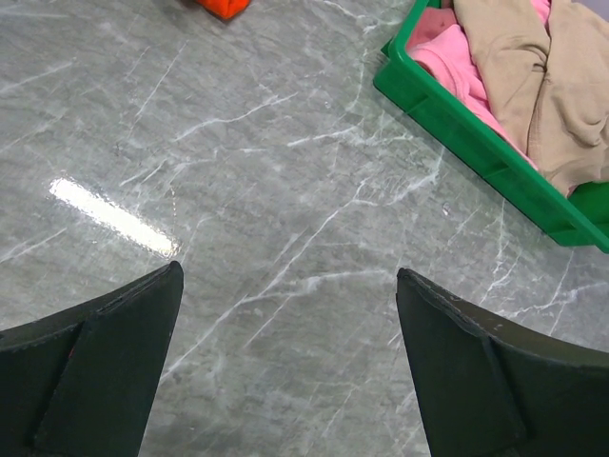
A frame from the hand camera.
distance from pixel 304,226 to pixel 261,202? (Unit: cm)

4.6 cm.

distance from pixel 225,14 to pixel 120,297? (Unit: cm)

31.0 cm.

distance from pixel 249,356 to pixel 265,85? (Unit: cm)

24.6 cm.

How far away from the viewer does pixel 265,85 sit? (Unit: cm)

35.3 cm.

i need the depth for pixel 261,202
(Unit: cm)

33.1 cm.

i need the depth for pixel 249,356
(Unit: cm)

30.5 cm.

